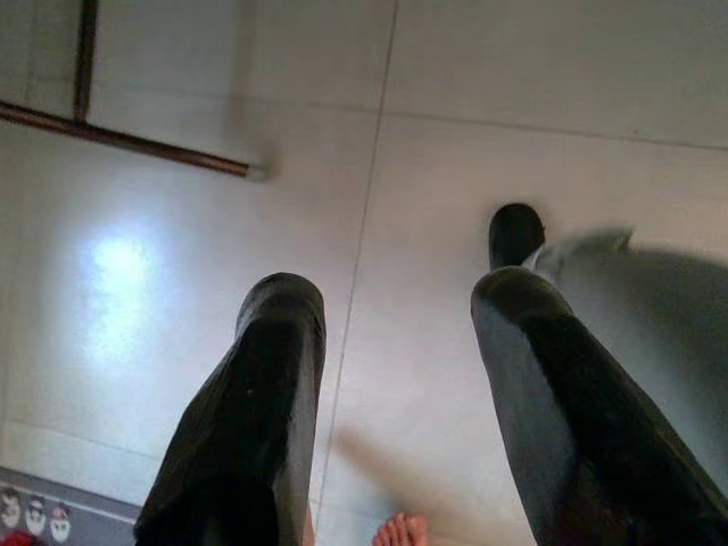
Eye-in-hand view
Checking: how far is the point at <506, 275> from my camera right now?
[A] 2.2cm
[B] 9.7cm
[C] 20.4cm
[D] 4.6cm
B
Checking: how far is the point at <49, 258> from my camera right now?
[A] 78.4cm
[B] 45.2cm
A
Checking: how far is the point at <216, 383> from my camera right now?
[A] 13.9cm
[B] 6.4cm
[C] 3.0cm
B
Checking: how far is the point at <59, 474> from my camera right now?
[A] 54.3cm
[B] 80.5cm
B
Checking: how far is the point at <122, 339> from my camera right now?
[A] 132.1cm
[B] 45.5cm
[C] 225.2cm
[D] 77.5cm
D
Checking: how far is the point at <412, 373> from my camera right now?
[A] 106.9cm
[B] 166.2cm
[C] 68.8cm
C
